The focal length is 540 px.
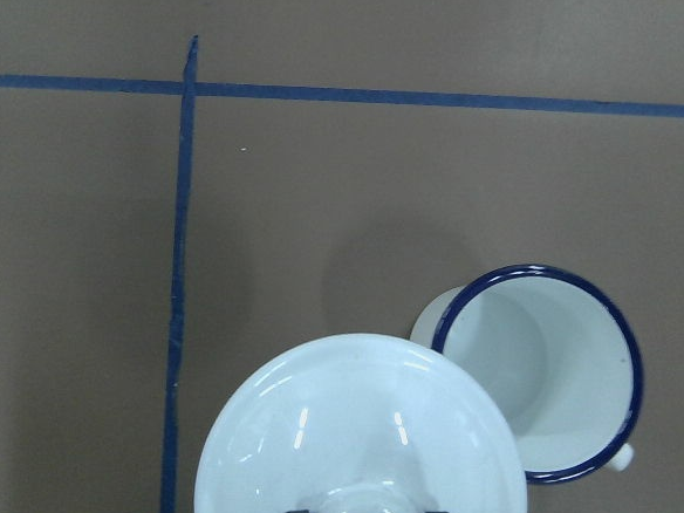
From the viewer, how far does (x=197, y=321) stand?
1.208 feet

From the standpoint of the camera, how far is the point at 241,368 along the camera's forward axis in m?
0.367

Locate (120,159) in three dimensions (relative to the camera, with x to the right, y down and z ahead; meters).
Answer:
(-0.155, -0.067, 0.376)

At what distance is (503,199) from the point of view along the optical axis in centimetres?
38.8

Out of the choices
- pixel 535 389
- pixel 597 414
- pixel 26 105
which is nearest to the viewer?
pixel 597 414

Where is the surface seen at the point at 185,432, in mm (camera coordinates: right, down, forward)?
(-104, 117, 360)

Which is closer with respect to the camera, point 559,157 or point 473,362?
point 473,362

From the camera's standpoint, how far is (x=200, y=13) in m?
0.390

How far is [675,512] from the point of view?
37.4 cm

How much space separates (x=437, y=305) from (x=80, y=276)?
0.797ft

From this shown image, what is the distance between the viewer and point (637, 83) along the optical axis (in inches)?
15.84

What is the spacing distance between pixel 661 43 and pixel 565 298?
24.2 centimetres

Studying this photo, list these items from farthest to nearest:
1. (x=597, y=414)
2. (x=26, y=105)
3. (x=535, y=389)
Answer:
(x=26, y=105) → (x=535, y=389) → (x=597, y=414)

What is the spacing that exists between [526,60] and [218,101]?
0.225 meters

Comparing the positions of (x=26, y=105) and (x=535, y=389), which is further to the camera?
(x=26, y=105)

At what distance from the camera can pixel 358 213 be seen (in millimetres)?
382

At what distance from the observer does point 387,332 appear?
0.375 meters

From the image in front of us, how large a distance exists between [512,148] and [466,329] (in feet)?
0.443

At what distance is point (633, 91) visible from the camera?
0.401 metres

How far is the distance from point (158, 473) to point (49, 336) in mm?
117

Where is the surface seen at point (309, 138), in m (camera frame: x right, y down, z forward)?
(-0.023, -0.084, 0.385)

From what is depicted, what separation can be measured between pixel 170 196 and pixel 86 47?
125 mm

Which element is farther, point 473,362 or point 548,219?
point 548,219
